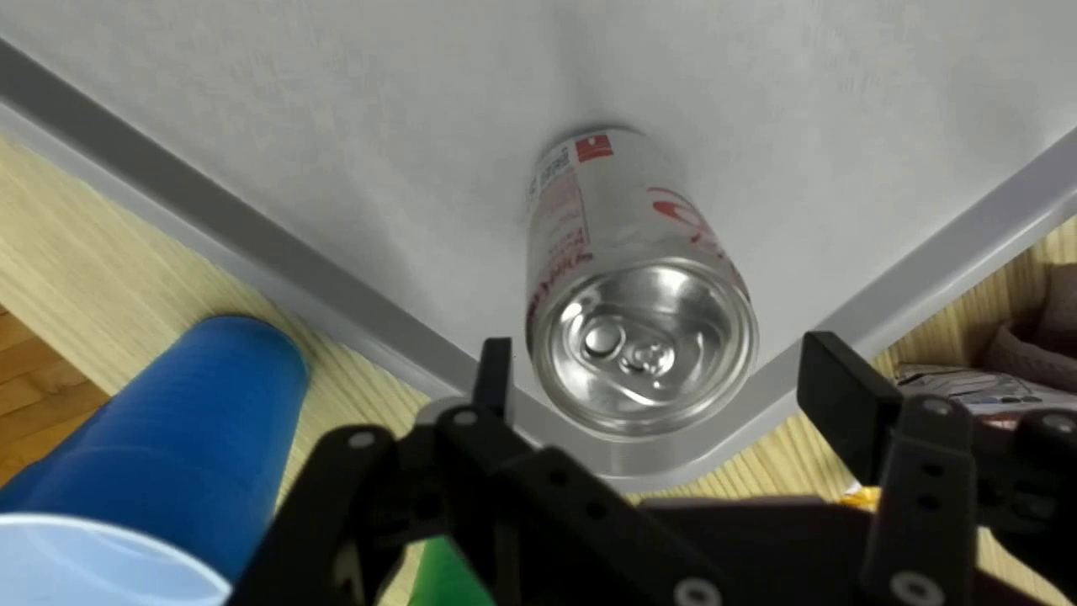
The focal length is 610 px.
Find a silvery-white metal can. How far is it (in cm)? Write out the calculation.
Location: (641, 318)
Edges: (527, 314), (723, 252)
Size in the image = √((723 - 527)² + (314 - 252)²) = 206 px
Actual size ≈ 4.9 cm
Distance = focal length · actual size / size in the image = 610 · 4.9 / 206 = 14.5 cm
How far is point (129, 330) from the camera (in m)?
0.27
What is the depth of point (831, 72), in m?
0.22
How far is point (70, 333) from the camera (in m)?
0.27
